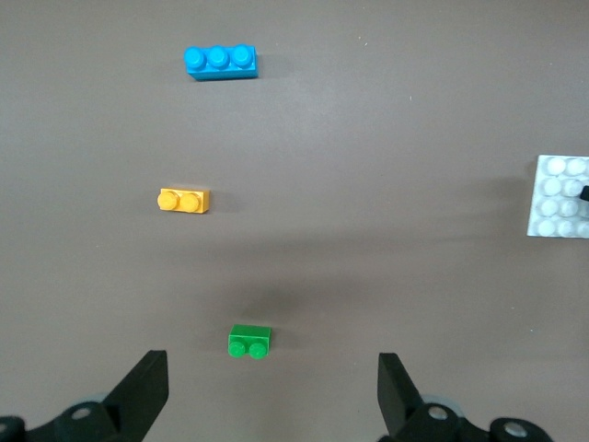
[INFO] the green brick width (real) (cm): 4
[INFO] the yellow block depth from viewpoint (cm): 51
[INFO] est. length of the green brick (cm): 6
